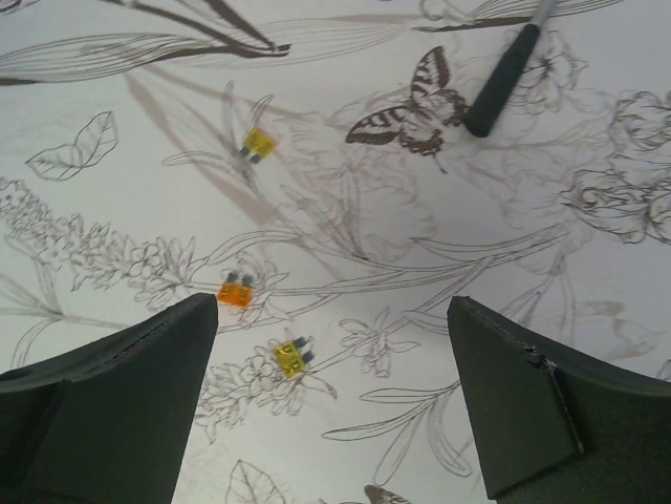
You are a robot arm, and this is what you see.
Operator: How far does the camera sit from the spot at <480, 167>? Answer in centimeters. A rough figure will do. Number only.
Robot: 25
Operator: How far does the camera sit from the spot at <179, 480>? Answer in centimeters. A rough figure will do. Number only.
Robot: 23
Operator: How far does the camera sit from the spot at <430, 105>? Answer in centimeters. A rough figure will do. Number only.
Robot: 27
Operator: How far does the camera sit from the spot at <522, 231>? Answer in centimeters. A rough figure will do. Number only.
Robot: 24
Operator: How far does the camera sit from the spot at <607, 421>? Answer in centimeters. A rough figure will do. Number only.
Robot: 6
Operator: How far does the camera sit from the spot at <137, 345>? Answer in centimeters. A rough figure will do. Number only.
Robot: 9
